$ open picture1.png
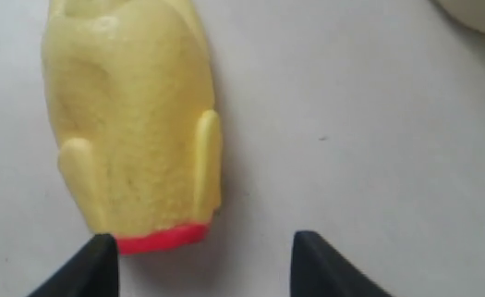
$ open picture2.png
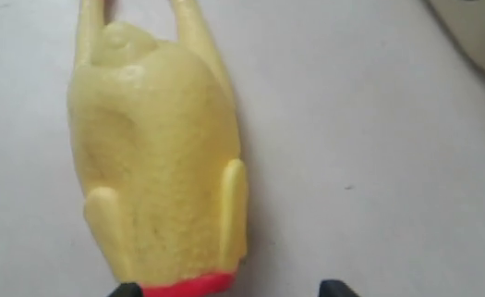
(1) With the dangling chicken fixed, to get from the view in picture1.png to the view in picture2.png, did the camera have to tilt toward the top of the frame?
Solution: yes
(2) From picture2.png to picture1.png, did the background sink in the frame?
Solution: no
